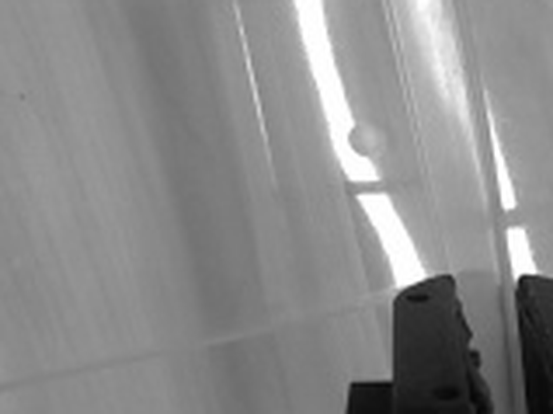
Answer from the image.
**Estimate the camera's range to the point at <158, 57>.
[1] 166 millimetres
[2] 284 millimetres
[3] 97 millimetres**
2

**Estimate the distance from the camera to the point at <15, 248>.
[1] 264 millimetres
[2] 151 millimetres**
1

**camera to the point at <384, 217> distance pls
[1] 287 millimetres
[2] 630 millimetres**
1

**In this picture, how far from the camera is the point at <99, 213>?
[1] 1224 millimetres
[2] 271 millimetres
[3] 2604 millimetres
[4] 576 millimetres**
2

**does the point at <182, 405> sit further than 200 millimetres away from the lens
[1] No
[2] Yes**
2

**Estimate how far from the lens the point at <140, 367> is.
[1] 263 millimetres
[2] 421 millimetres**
1

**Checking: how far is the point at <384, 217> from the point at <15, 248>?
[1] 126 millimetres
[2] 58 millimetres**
1

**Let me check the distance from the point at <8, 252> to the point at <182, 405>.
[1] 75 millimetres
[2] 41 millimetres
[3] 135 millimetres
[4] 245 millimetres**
1

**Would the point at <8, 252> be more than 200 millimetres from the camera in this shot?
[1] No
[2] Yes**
2

